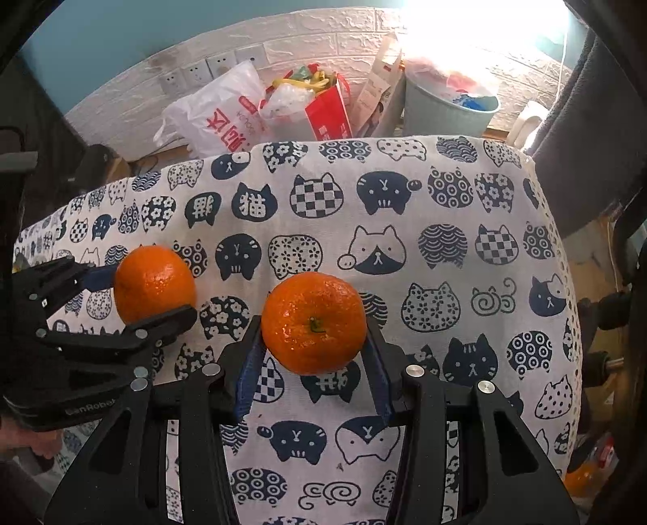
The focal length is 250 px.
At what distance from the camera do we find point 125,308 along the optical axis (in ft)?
0.437

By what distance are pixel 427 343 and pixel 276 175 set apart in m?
0.169

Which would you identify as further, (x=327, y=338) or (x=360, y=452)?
(x=360, y=452)

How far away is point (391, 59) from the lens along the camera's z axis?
0.435 m

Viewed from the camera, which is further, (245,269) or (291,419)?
(245,269)

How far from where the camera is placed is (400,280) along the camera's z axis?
17.0 cm

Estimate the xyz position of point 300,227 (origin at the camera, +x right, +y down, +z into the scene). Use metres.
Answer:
(-0.009, -0.026, 0.185)

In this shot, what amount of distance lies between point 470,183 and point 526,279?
3.58 inches

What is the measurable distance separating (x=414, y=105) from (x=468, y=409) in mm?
595

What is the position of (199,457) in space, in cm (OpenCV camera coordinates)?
(-2.7, 4.6, 4.1)

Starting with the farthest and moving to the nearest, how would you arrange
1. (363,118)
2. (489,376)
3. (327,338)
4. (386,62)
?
(363,118) > (386,62) > (489,376) > (327,338)

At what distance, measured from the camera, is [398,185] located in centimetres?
17.3

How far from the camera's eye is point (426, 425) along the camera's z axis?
0.165ft

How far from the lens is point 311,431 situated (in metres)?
0.138

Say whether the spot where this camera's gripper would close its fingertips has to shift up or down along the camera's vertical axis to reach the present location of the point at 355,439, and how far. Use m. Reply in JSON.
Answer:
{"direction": "down", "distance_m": 0.083}

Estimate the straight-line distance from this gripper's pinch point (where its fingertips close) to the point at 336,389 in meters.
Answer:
0.055

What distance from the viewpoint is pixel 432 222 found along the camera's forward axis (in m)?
0.172

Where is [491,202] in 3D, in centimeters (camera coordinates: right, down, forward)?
(15.0, -5.0, 16.5)

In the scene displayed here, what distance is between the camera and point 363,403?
0.144 meters

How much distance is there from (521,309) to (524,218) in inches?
3.06

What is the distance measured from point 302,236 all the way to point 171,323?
11.1 centimetres

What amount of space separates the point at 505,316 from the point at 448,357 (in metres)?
0.054

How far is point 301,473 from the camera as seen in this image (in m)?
0.126

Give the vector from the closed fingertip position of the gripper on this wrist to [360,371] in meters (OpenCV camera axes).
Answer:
(0.031, 0.037, 0.024)

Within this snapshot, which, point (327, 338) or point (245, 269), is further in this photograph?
point (245, 269)

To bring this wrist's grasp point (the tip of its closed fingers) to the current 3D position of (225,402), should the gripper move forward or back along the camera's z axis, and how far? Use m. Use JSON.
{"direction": "back", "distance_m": 0.064}

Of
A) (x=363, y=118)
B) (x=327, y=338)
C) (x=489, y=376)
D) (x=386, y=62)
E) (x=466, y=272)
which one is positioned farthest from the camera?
(x=363, y=118)
